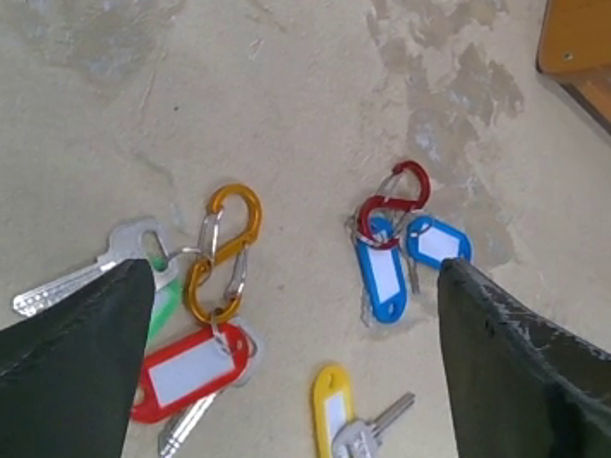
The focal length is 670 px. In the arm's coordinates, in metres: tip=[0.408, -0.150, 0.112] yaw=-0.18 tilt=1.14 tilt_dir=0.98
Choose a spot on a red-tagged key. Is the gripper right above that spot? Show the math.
Red-tagged key: pixel (191, 369)
Where the gripper would land: (112, 270)
Error right in the picture ~ 0.031 m
Error up in the picture ~ -0.034 m
Picture right, in the arm's axes = (cos(yaw), sin(yaw)) = (cos(-0.18), sin(-0.18)) = (0.984, -0.179)
Picture up, in the arm's axes = (-sin(yaw), cos(yaw)) = (0.179, 0.984)
Move = error right * picture right + error up * picture up = 0.031 * (0.984, -0.179) + (-0.034) * (0.179, 0.984) = (0.024, -0.039) m
Goal = tip + move = (0.408, -0.150) + (0.024, -0.039) = (0.432, -0.189) m
Distance to move = sqrt(0.024**2 + (-0.039)**2) = 0.046 m
Lined up (within 0.02 m)? 0.046 >= 0.02, so no
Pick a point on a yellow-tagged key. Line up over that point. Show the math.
Yellow-tagged key: pixel (332, 391)
Where the gripper would land: (112, 270)
Error right in the picture ~ 0.095 m
Error up in the picture ~ -0.050 m
Picture right, in the arm's axes = (cos(yaw), sin(yaw)) = (cos(-0.18), sin(-0.18)) = (0.984, -0.179)
Picture up, in the arm's axes = (-sin(yaw), cos(yaw)) = (0.179, 0.984)
Move = error right * picture right + error up * picture up = 0.095 * (0.984, -0.179) + (-0.050) * (0.179, 0.984) = (0.085, -0.066) m
Goal = tip + move = (0.408, -0.150) + (0.085, -0.066) = (0.493, -0.216) m
Distance to move = sqrt(0.085**2 + (-0.066)**2) = 0.108 m
Lined up already (within 0.02 m)? 0.108 >= 0.02, so no
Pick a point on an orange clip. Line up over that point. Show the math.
Orange clip: pixel (203, 268)
Where the gripper would land: (112, 270)
Error right in the picture ~ 0.033 m
Error up in the picture ~ 0.001 m
Picture right, in the arm's axes = (cos(yaw), sin(yaw)) = (cos(-0.18), sin(-0.18)) = (0.984, -0.179)
Picture up, in the arm's axes = (-sin(yaw), cos(yaw)) = (0.179, 0.984)
Move = error right * picture right + error up * picture up = 0.033 * (0.984, -0.179) + 0.001 * (0.179, 0.984) = (0.033, -0.005) m
Goal = tip + move = (0.408, -0.150) + (0.033, -0.005) = (0.441, -0.155) m
Distance to move = sqrt(0.033**2 + (-0.005)**2) = 0.033 m
Lined up already (within 0.02 m)? 0.033 >= 0.02, so no
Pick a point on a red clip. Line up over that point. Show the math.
Red clip: pixel (378, 203)
Where the gripper would land: (112, 270)
Error right in the picture ~ 0.116 m
Error up in the picture ~ 0.028 m
Picture right, in the arm's axes = (cos(yaw), sin(yaw)) = (cos(-0.18), sin(-0.18)) = (0.984, -0.179)
Picture up, in the arm's axes = (-sin(yaw), cos(yaw)) = (0.179, 0.984)
Move = error right * picture right + error up * picture up = 0.116 * (0.984, -0.179) + 0.028 * (0.179, 0.984) = (0.119, 0.007) m
Goal = tip + move = (0.408, -0.150) + (0.119, 0.007) = (0.527, -0.143) m
Distance to move = sqrt(0.119**2 + 0.007**2) = 0.119 m
Lined up already (within 0.02 m)? 0.119 >= 0.02, so no
